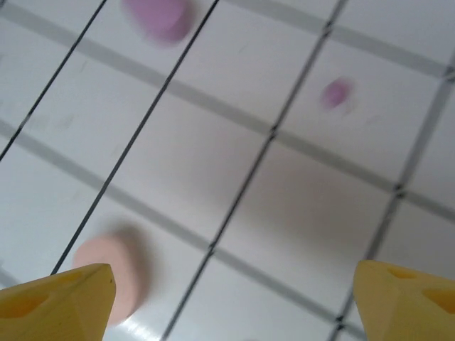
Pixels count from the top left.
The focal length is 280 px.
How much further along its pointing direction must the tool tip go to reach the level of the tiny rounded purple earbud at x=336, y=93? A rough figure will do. 0.14 m more.
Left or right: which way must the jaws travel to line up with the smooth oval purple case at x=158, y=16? The answer is left.
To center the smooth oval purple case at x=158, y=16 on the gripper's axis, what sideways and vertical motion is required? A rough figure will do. Go 0.06 m left and 0.09 m up.
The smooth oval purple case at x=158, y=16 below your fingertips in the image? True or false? False.
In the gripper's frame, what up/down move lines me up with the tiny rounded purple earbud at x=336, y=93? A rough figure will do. Move the gripper 0.03 m up.
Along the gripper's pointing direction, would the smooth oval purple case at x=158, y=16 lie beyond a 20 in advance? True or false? False.
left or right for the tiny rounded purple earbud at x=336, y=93 Easy: right.
